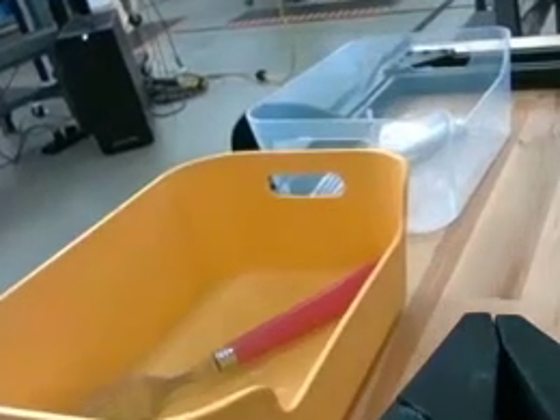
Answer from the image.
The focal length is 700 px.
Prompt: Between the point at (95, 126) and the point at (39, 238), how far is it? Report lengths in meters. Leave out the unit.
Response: 0.91

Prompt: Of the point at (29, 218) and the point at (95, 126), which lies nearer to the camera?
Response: point at (29, 218)

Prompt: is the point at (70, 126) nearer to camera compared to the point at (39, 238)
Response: No

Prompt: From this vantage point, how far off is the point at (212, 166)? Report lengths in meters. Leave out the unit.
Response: 0.42

